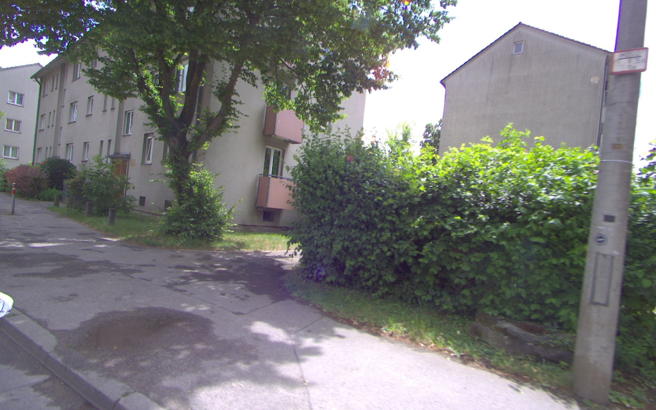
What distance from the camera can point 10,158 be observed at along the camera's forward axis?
34.0m

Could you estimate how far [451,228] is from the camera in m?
4.75

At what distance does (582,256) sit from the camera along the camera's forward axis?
151 inches

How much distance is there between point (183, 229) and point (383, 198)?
5669 millimetres

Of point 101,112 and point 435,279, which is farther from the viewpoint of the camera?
point 101,112

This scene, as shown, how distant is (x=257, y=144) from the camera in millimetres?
12998

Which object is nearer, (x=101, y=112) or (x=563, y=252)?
(x=563, y=252)

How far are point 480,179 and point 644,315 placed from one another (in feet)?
8.12

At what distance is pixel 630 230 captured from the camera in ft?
10.4

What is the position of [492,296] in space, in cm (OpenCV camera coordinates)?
(215, 104, 444)

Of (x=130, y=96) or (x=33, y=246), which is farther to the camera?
(x=130, y=96)

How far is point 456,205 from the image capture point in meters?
4.98

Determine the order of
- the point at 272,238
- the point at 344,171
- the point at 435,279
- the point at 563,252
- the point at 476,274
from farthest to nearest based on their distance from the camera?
the point at 272,238 → the point at 344,171 → the point at 435,279 → the point at 476,274 → the point at 563,252

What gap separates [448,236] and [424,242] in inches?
16.6

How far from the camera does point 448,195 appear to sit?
5.04 metres

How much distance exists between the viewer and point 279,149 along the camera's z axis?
14029 millimetres

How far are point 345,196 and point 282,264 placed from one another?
259 cm

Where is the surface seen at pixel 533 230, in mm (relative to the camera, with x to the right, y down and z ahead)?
(2494, 197, 4124)

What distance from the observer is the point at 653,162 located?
439 centimetres

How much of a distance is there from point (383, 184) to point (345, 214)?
0.78 m

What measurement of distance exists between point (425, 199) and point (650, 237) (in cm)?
264

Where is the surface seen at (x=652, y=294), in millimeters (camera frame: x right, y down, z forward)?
(3580, 852, 3744)

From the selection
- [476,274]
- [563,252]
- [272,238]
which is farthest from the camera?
[272,238]
